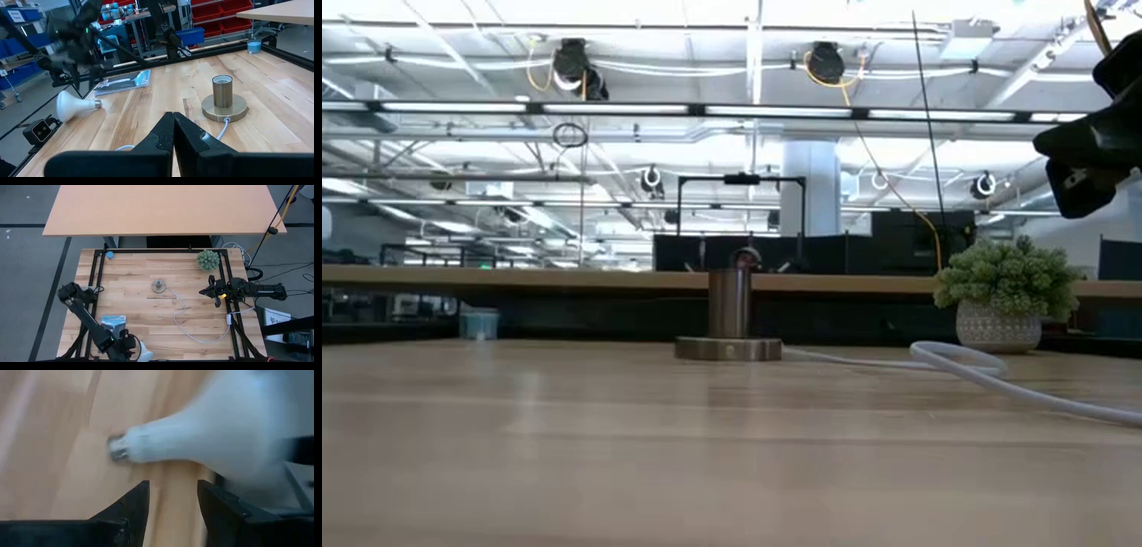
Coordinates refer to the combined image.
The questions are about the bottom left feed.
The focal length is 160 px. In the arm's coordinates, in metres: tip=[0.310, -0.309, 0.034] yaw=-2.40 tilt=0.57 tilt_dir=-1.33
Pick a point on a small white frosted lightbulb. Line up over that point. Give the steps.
Small white frosted lightbulb: pixel (215, 434)
Going straight down, the gripper lands at: (154, 486)
Error right in the picture ≈ 0.037 m
Error up in the picture ≈ 0.041 m
Picture right, in the arm's axes = (cos(yaw), sin(yaw)) = (cos(-2.40), sin(-2.40)) = (-0.737, -0.675)
Picture up, in the arm's axes = (-sin(yaw), cos(yaw)) = (0.675, -0.737)
Move = error right × picture right + error up × picture up = 0.037 × (-0.737, -0.675) + 0.041 × (0.675, -0.737) = (0.000, -0.055) m
Goal = tip + move = (0.310, -0.309) + (0.000, -0.055) = (0.310, -0.364) m
Length of the move = √(0.000² + (-0.055)²) = 0.055 m
Lined up before the move (within 0.02 m)? 0.055 ≥ 0.02, so no
